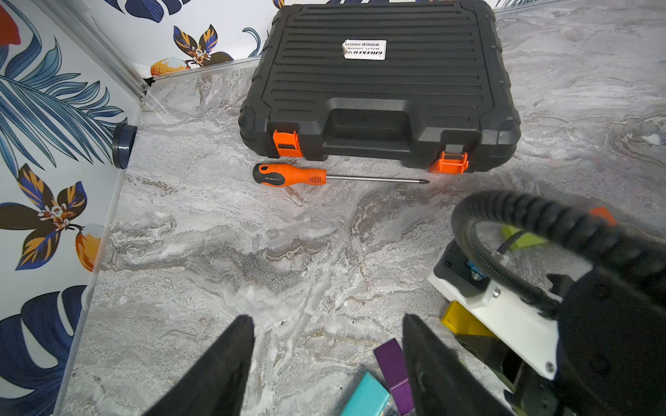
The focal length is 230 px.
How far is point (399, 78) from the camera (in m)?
0.325
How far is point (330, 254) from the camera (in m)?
0.314
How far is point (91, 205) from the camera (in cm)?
39.8
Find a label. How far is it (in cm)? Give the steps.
Position in the image: (364, 49)
Endpoints: (342, 49), (385, 50)
Span in pixels = sqrt((385 - 342)^2 + (50 - 49)^2) = 43 px
Real span: about 6.5 cm
Distance = focal length * real span / span in pixels = 230 * 6.5 / 43 = 34.8 cm
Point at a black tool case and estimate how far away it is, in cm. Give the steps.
Position in the image: (378, 90)
Endpoints: (250, 87), (510, 87)
Span in pixels = 510 - 250 = 260 px
Real span: about 35.6 cm
Distance = focal length * real span / span in pixels = 230 * 35.6 / 260 = 31.5 cm
